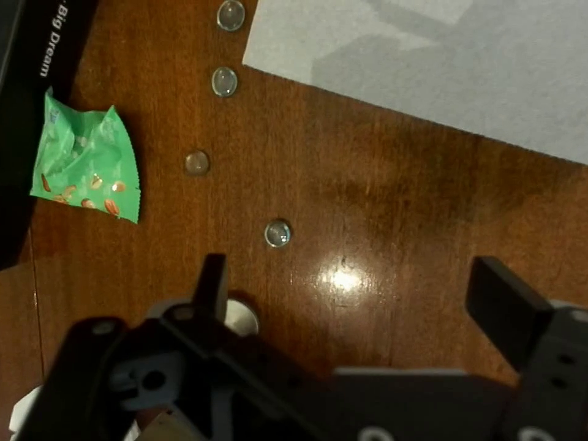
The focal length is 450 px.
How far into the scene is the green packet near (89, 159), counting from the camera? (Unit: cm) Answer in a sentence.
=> Looking through the camera, the green packet near (89, 159) is about 31.5 cm away.
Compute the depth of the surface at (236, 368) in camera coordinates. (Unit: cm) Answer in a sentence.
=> From where the picture was taken, the surface at (236, 368) is about 8.7 cm away.
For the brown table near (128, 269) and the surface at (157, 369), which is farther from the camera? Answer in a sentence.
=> Comparing how far the brown table near (128, 269) and the surface at (157, 369) are from the camera, the farther is the brown table near (128, 269).
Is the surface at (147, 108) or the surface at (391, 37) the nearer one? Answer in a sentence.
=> Between the surface at (147, 108) and the surface at (391, 37), the lens is nearest to the surface at (391, 37).
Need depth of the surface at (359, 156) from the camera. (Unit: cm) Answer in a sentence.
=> The camera sees the surface at (359, 156) at a depth of 29.9 cm.
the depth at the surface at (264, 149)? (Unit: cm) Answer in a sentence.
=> From the viewpoint of this photo, the surface at (264, 149) is 31.1 cm away.
